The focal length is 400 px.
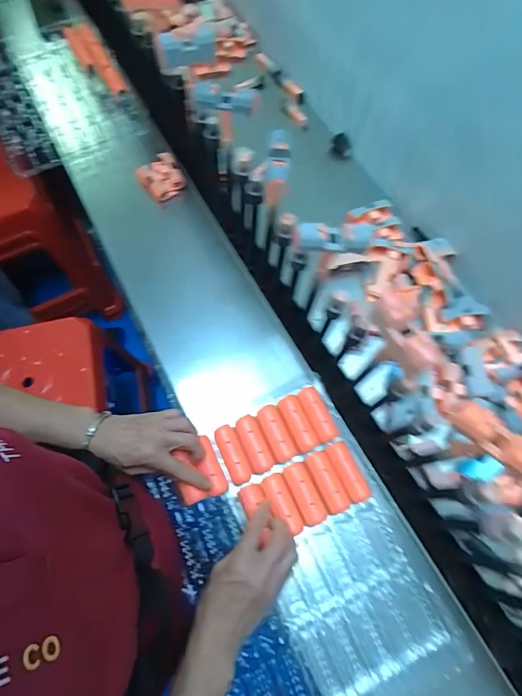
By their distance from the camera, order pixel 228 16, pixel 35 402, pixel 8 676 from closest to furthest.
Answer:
pixel 8 676, pixel 35 402, pixel 228 16

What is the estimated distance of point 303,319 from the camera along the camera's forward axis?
605 millimetres

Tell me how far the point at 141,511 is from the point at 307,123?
74.9cm

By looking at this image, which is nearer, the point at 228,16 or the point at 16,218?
the point at 228,16

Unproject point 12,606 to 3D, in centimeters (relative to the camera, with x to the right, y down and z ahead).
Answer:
(-12.4, 12.8, 19.8)

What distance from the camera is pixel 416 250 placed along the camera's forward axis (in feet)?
2.064

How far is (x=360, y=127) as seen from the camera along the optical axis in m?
0.781

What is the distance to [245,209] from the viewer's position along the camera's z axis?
0.604 meters

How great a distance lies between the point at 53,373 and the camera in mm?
843

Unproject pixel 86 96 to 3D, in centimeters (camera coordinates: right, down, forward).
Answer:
(-36.8, -53.0, 79.3)

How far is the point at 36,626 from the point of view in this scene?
0.203m

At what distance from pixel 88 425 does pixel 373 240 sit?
0.532 meters

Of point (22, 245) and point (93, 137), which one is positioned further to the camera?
point (22, 245)

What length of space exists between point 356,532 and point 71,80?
3.287ft

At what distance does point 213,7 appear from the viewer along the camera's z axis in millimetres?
921

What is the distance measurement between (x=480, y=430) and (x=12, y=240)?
115.7 cm

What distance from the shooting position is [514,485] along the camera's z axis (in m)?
0.537

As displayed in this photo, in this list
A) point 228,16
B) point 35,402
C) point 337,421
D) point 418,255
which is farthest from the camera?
point 228,16

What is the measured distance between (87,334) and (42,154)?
0.373m

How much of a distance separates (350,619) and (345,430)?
216mm

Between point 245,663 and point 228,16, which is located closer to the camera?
point 245,663

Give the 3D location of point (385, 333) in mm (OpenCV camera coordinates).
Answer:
(113, -14, 365)

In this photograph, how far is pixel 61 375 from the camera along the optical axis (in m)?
0.849
